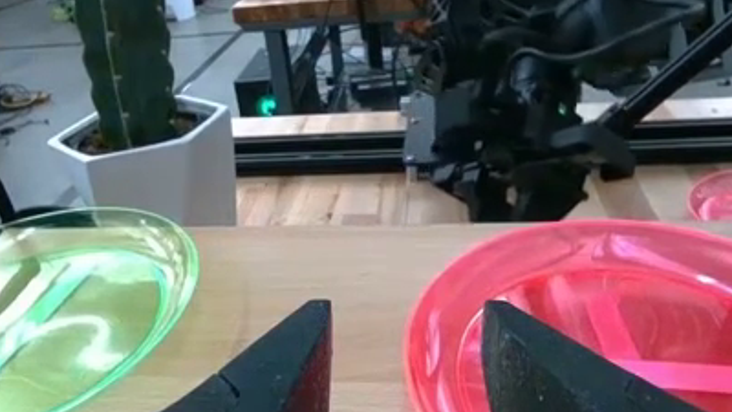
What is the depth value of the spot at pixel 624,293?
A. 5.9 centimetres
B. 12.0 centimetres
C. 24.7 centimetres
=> C
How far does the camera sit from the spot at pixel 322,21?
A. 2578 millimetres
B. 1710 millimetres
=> B
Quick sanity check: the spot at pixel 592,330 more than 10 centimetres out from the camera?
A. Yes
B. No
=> A
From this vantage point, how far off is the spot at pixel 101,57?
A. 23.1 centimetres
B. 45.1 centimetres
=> B
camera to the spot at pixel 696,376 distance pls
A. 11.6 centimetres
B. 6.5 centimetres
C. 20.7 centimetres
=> C
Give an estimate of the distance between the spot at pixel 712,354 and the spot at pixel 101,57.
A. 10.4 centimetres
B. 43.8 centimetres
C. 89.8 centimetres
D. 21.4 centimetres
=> B
